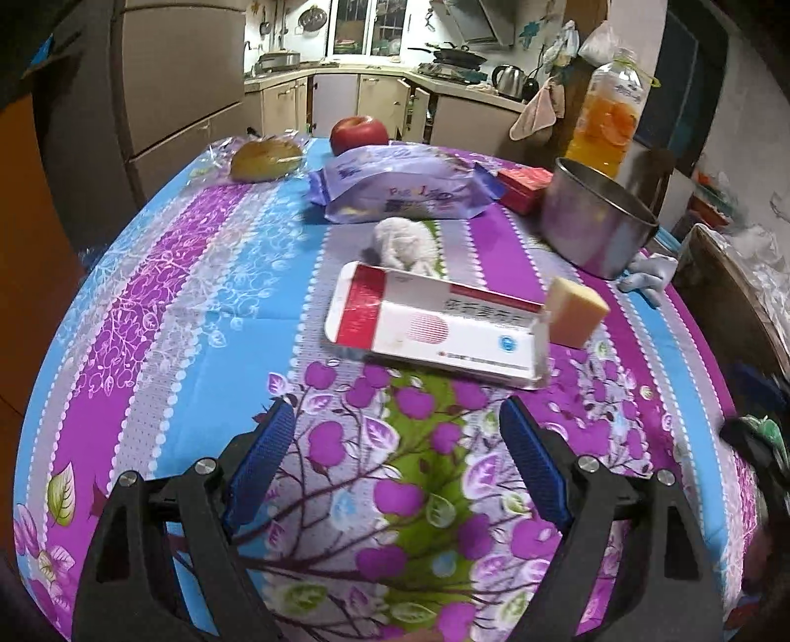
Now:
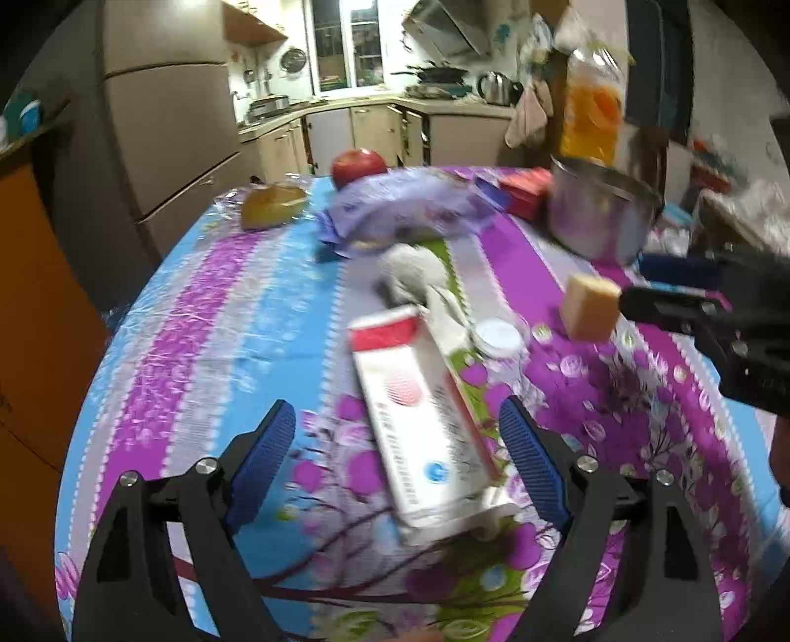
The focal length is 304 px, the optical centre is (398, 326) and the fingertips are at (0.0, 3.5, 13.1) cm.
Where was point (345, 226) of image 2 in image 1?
[338, 191]
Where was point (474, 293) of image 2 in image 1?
[455, 277]
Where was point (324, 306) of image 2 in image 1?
[305, 268]
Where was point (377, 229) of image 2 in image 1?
[369, 199]
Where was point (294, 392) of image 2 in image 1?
[263, 354]
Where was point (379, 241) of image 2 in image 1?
[369, 210]
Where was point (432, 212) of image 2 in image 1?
[428, 190]
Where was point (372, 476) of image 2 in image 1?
[333, 448]
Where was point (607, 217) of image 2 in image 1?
[599, 227]
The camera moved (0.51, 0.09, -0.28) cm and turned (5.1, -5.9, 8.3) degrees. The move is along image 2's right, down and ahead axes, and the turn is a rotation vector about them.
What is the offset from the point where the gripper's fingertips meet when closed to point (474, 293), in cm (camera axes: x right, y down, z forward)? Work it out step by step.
Match in image 1: (455, 277)
Lens distortion: small
With the camera's turn undone = (455, 277) rotated by (-5.1, 5.9, -8.3) degrees = (481, 293)
Parallax in x = 481 - 474 = 7 px, too small to triangulate
Depth by eye ≈ 23.8 cm
Right of the camera ≈ 6.1 cm
Down from the camera ≈ -2.7 cm
Offset = (right, down, depth) - fingertips = (6.1, -2.7, 23.8) - (0.0, 3.5, 13.1) = (6.1, -6.2, 10.7) cm
Is that point where the fingertips would close? no
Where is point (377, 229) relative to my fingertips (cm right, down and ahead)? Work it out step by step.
Match in image 1: (369, 199)
Lens distortion: small
With the camera's turn undone = (369, 199) rotated by (-5.1, 5.9, -8.3) degrees = (385, 233)
Parallax in x = 385 - 377 = 8 px, too small to triangulate
Depth by eye ≈ 26.5 cm
Right of the camera ≈ -1.9 cm
Down from the camera ≈ -8.8 cm
Offset = (right, down, depth) - fingertips = (-1.9, -8.8, 26.5) - (0.0, 3.5, 13.1) = (-1.9, -12.3, 13.4) cm
Is that point where the fingertips would close? no
